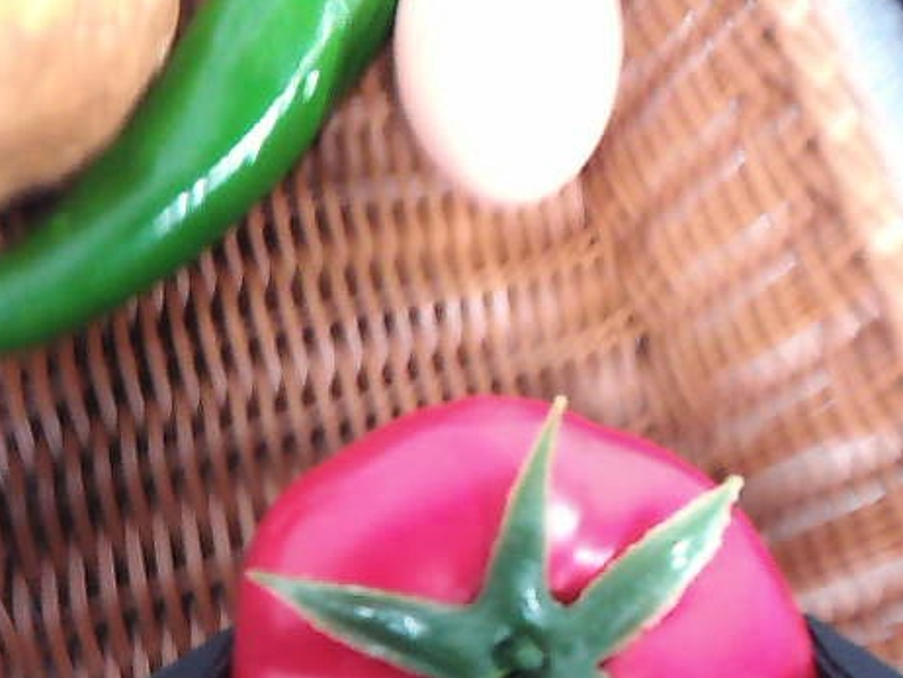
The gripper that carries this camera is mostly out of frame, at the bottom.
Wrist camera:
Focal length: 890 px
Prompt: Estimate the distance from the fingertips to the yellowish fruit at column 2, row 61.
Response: 11.4 cm

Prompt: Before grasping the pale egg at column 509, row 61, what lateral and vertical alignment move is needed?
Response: left 0.4 cm / up 7.8 cm

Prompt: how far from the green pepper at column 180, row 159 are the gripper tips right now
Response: 10.9 cm

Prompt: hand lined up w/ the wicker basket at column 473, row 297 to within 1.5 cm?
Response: no

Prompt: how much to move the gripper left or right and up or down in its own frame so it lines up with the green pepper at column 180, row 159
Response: left 6.4 cm / up 6.1 cm

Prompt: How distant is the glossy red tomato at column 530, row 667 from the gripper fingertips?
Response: 2.1 cm

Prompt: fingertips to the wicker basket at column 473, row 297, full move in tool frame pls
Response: left 1.2 cm / up 3.2 cm / forward 8.2 cm

